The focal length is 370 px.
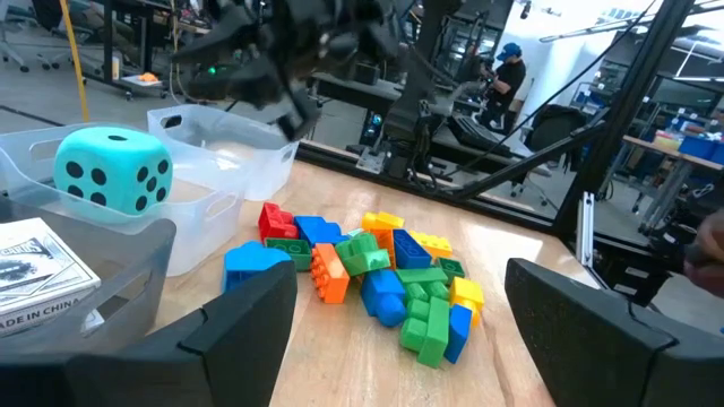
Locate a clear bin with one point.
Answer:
(232,180)

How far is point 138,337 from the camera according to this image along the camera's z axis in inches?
10.32

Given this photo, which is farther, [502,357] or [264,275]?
[502,357]

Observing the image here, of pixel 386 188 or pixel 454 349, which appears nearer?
pixel 454 349

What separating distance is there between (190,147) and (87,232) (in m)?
0.243

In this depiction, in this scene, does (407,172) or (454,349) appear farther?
(407,172)

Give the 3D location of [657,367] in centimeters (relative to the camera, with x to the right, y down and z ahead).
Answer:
(4.6, 2.5, 5.7)

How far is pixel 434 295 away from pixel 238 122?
460 mm

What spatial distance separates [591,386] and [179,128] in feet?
2.083

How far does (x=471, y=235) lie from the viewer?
628 millimetres

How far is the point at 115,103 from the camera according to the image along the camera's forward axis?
10.960ft

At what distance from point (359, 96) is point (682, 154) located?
373.7cm

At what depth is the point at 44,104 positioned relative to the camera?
9.424 feet

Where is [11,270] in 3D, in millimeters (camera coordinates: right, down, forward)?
(-207, 37, 212)

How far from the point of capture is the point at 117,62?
3.746 meters

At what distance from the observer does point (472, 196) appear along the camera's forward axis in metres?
0.749

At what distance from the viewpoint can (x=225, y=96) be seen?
340mm

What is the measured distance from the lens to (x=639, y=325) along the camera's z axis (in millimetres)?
65

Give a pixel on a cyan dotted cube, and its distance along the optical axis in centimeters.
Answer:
(113, 170), 35.1 centimeters
